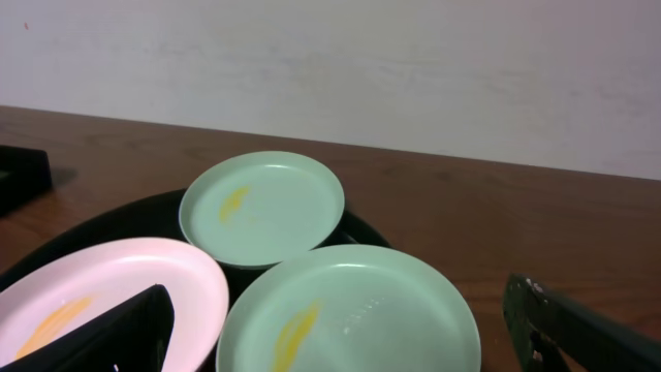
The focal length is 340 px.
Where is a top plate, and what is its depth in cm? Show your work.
Position in the image: (262, 207)
Edges: (184, 234), (339, 182)
Size in the image = √((339 − 184)² + (234 − 182)²) = 163 px
True size ≈ 17.7 cm
Distance from the camera = focal length × true size / size in the image = 340 × 17.7 / 163 = 36.9 cm
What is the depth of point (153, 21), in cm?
56.4
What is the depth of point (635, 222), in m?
0.439
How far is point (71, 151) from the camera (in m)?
0.542
